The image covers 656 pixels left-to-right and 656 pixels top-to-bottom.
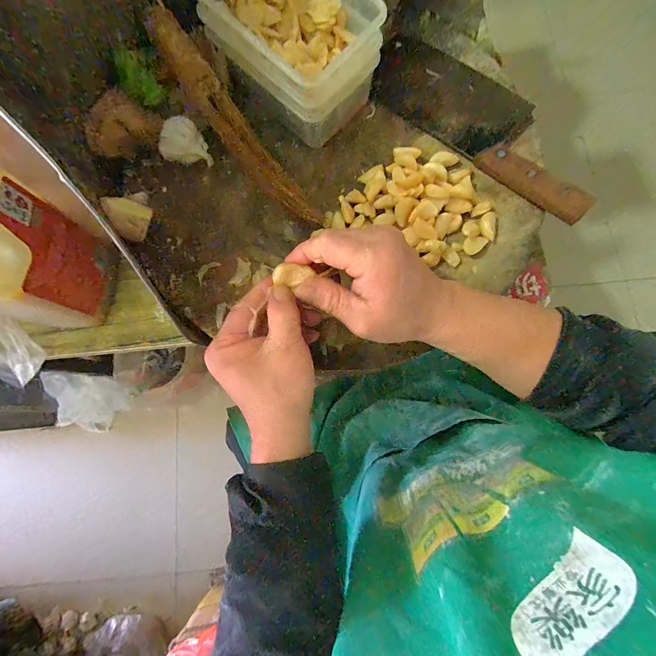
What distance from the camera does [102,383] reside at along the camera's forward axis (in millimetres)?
1099

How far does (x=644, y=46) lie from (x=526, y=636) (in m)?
1.092

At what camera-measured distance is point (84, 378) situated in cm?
106.7

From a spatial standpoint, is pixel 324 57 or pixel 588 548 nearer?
pixel 588 548

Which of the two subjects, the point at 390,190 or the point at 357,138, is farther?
the point at 357,138

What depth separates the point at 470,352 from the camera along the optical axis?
0.285 meters

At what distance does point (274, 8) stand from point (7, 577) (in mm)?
1679

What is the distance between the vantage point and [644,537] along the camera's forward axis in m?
0.184

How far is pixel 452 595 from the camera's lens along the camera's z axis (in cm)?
21.4

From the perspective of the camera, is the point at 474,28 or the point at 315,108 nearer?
the point at 315,108

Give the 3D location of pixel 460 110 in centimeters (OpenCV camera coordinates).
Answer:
(14.9, -24.5, 37.4)

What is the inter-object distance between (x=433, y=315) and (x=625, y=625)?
19.2cm

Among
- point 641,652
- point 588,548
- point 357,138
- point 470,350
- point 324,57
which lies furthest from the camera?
point 357,138

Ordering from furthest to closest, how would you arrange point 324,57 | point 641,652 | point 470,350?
point 324,57
point 470,350
point 641,652

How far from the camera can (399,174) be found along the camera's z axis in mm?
357

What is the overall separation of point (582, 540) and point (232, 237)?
0.375 metres

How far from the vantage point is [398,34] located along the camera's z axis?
0.385 m

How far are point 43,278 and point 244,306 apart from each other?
0.229 m

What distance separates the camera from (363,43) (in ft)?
0.989

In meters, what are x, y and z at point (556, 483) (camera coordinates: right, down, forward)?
(0.179, 0.121, 0.259)

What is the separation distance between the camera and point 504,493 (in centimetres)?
27.4

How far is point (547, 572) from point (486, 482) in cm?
12.0

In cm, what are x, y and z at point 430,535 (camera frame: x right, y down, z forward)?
(8.5, 17.2, 27.6)
